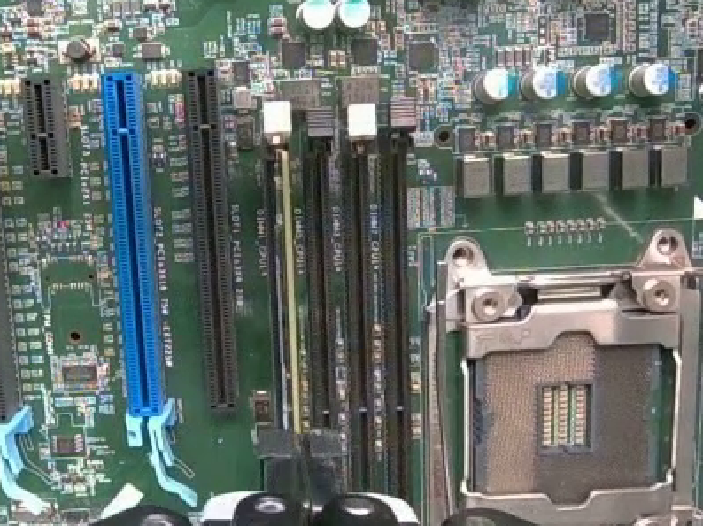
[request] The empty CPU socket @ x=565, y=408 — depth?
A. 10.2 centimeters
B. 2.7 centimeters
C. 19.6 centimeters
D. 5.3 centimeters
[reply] C
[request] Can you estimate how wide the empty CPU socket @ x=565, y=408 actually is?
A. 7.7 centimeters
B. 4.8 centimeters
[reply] B
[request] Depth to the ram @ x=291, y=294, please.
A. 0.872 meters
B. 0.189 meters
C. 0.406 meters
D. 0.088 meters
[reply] B
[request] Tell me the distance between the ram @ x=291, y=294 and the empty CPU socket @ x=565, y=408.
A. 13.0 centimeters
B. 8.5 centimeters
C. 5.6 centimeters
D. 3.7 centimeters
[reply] B
